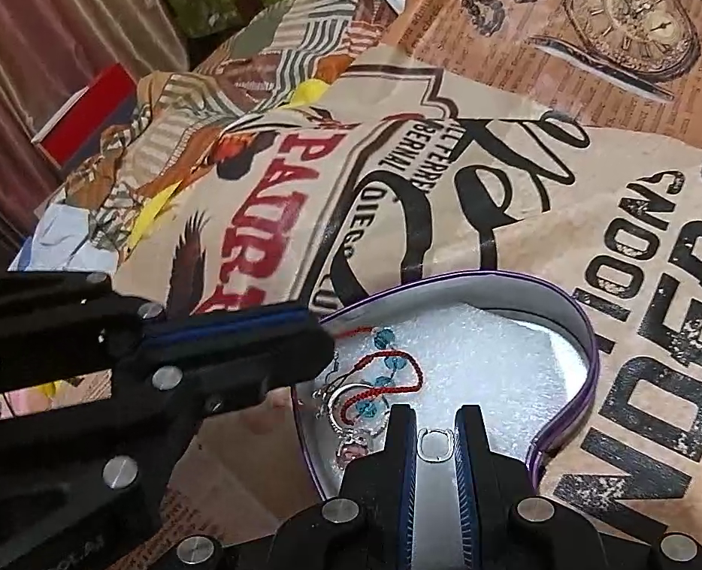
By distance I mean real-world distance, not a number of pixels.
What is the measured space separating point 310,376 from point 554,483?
8.8cm

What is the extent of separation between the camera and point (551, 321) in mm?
139

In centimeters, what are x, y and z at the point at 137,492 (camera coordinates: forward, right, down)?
(7.4, -4.1, 3.7)

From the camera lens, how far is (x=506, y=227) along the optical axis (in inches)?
6.95

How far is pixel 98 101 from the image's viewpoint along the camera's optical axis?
936 millimetres

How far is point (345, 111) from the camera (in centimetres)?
36.3

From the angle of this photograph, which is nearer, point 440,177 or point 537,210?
point 537,210

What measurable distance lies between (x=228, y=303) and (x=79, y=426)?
0.434ft

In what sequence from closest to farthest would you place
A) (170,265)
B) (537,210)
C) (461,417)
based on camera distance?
(461,417), (537,210), (170,265)

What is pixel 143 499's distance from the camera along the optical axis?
75 millimetres

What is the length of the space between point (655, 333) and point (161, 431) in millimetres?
158

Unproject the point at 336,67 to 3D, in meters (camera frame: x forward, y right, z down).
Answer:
(0.730, -0.035, -0.369)

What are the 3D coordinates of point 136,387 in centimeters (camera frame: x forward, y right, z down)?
(9.5, -4.9, 2.2)

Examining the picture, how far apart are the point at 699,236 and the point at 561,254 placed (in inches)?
2.37

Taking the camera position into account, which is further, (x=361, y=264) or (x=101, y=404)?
(x=361, y=264)

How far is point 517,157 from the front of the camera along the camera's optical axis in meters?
0.231

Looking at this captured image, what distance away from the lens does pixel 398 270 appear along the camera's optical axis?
187 millimetres

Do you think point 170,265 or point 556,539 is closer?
point 556,539

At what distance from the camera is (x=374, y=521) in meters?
0.077

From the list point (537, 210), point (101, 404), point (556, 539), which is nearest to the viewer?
point (556, 539)

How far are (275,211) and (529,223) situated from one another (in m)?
0.119

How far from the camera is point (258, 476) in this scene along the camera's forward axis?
170 millimetres
